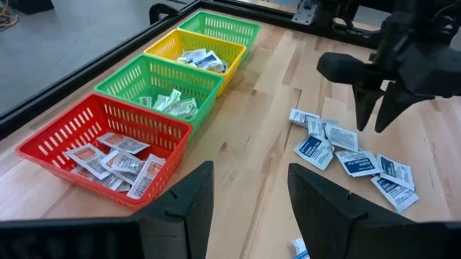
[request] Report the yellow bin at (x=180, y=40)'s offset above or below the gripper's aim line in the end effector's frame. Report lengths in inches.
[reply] up: 2.7
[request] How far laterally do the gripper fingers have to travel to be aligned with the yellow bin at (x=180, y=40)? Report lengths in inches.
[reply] left: 4.6
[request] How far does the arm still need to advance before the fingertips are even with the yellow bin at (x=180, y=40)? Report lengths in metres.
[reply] 0.407
